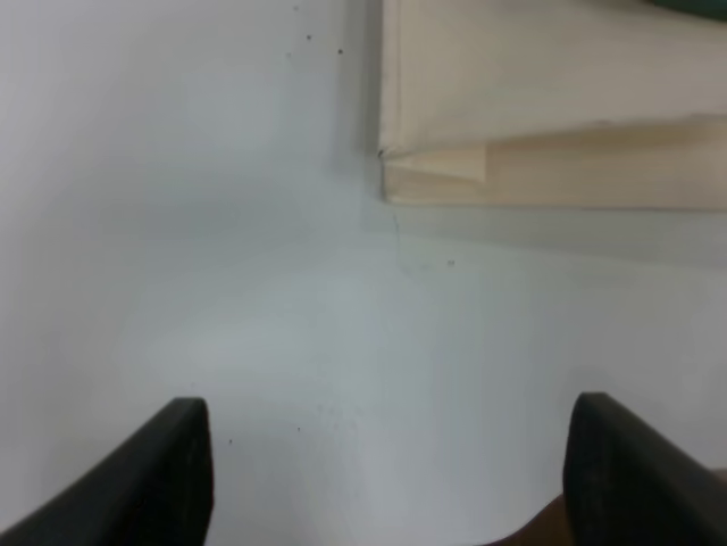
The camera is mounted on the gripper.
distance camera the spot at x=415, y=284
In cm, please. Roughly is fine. Approximately 37 cm
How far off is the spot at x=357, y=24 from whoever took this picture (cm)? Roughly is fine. Approximately 46 cm
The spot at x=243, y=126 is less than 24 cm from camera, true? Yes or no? No
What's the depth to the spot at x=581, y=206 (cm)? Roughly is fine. Approximately 39 cm
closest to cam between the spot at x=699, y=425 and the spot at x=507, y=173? The spot at x=699, y=425
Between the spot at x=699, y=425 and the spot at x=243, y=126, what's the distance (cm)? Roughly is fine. Approximately 30 cm
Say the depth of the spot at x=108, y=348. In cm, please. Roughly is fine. Approximately 36 cm
